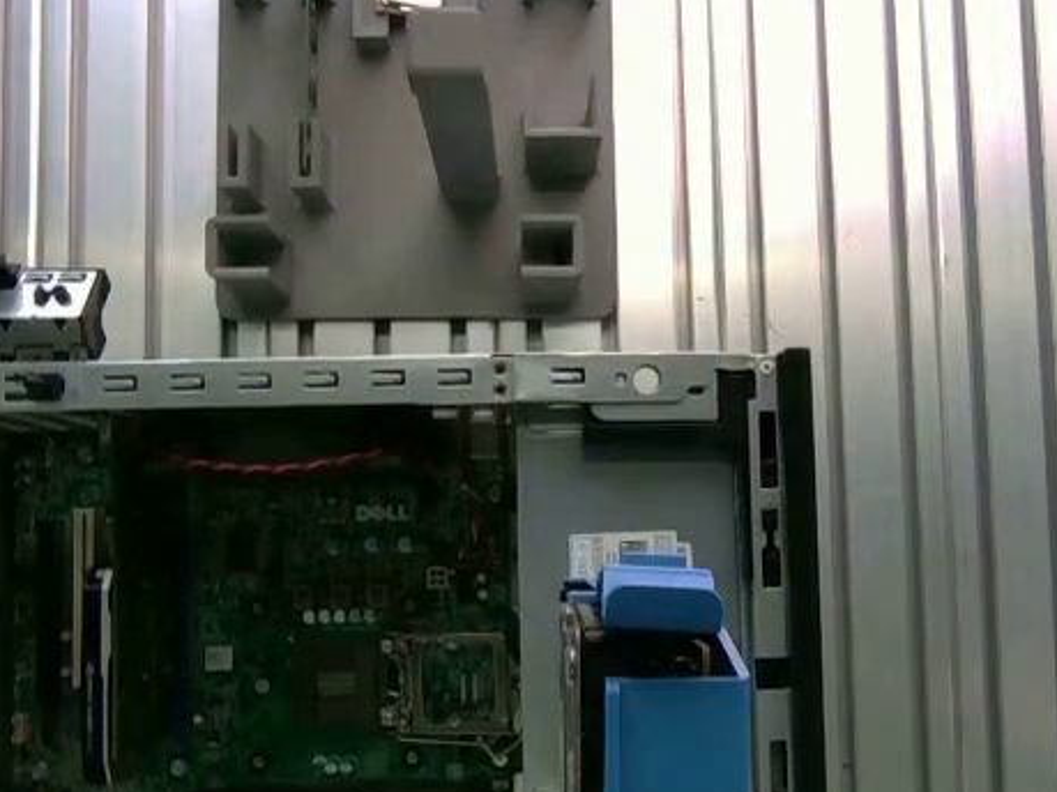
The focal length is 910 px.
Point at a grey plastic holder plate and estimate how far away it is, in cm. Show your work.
Position in the image: (346, 233)
Endpoints: (222, 130), (609, 130)
Span in pixels = 609 - 222 = 387 px
Physical span ≈ 19.2 cm
Depth = focal length × physical span / span in pixels = 910 × 19.2 / 387 = 45.1 cm
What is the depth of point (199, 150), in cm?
47.3
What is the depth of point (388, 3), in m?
0.465
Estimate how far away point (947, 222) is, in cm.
49.1
